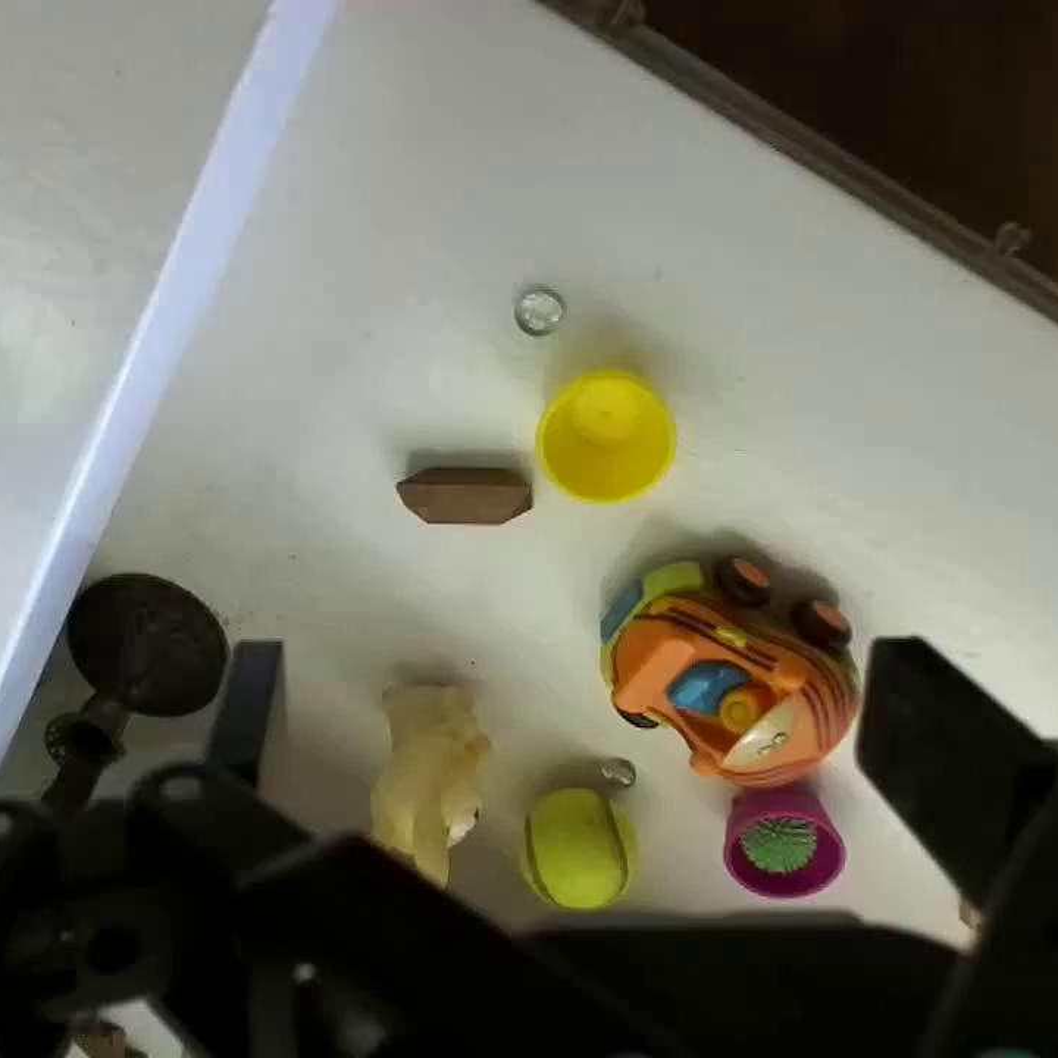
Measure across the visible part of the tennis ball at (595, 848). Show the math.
Physical size ≈ 5.8 cm
Endpoints: (523, 848), (635, 848)
Apparent size = 635 - 523 = 112 px
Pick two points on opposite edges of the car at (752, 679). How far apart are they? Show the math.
Physical size ≈ 11.4 cm
Endpoints: (628, 586), (838, 743)
Apparent size = √((838 - 628)² + (743 - 586)²) = 262 px
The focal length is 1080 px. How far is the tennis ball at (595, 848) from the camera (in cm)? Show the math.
Depth = focal length × physical size / apparent size = 1080 × 5.8 / 112 = 55.9 cm
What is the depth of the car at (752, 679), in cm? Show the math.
Depth = focal length × physical size / apparent size = 1080 × 11.4 / 262 = 47.0 cm
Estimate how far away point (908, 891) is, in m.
0.59
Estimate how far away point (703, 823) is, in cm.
59.6
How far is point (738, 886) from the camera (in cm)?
61.4
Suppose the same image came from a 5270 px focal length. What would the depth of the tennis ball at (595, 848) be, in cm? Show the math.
Depth = focal length × physical size / apparent size = 5270 × 5.8 / 112 = 272.9 cm
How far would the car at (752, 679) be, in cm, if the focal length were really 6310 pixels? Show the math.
Depth = focal length × physical size / apparent size = 6310 × 11.4 / 262 = 274.6 cm
